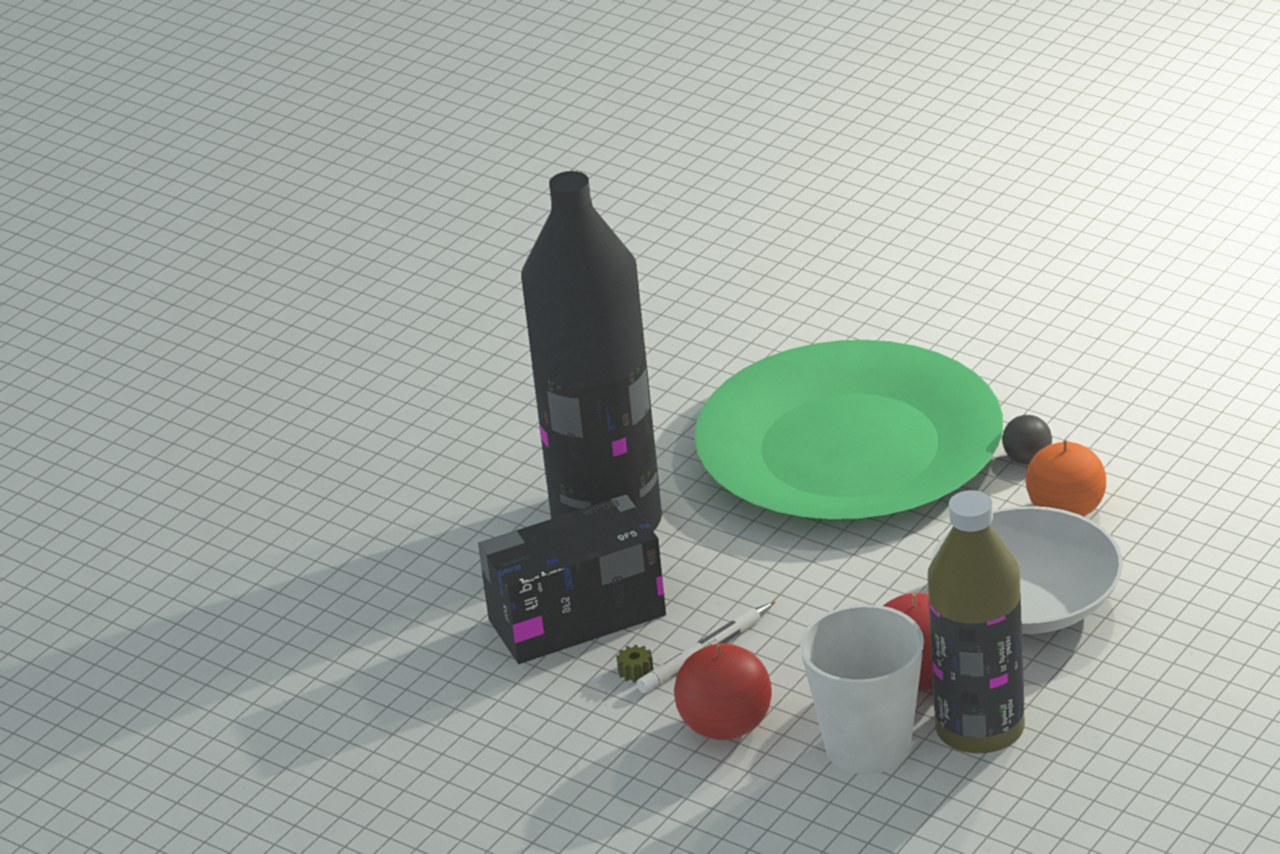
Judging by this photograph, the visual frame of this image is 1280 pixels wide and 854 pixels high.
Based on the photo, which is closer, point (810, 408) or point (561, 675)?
point (561, 675)

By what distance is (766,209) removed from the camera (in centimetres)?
326.3

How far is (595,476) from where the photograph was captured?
2833mm

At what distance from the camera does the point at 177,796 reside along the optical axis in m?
2.68

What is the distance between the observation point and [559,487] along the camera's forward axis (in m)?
2.86

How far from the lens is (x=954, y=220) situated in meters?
3.22

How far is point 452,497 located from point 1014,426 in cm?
45.1

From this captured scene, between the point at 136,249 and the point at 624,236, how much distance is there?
0.44m

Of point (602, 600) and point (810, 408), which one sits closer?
point (602, 600)

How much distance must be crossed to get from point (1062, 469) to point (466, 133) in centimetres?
82.5

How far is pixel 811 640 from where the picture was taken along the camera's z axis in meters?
2.62

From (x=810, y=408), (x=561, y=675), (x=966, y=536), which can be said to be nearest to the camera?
(x=966, y=536)

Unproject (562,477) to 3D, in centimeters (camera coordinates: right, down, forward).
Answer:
(-6.0, 3.9, 284.7)

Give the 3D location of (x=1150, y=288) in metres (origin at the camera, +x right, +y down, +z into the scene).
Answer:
(0.430, -0.117, 3.109)

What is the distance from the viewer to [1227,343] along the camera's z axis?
9.951 ft

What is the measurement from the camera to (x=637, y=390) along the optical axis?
9.219 ft

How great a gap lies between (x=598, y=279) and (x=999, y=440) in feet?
1.24
